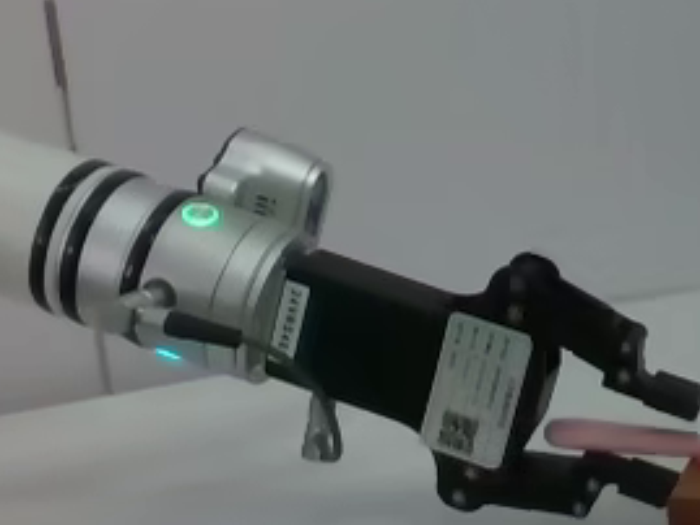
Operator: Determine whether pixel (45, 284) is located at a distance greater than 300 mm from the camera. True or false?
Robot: True.
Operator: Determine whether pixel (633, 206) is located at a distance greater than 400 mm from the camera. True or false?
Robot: True.
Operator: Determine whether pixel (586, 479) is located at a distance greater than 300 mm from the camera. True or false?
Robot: True.
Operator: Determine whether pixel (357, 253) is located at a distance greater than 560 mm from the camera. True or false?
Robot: True.
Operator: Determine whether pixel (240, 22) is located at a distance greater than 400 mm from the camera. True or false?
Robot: True.
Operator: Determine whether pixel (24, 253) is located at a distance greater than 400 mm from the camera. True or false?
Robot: True.
